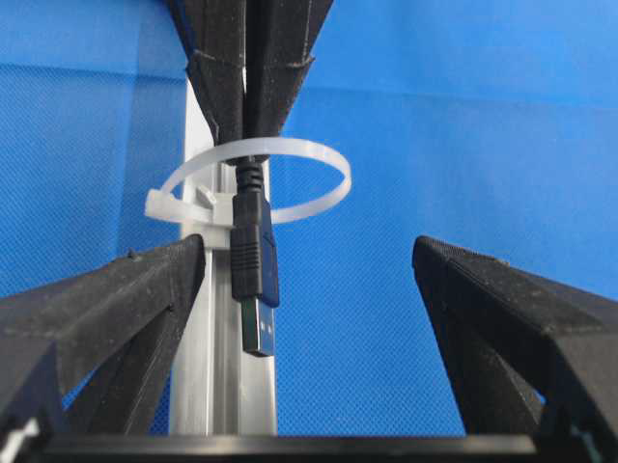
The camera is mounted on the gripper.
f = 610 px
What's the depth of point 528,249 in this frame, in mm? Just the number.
238

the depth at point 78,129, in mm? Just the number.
232

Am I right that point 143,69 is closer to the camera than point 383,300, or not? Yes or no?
no

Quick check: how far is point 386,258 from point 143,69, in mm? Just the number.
125

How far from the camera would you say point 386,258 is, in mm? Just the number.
226

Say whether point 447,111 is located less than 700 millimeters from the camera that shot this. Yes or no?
yes

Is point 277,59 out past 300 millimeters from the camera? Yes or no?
no

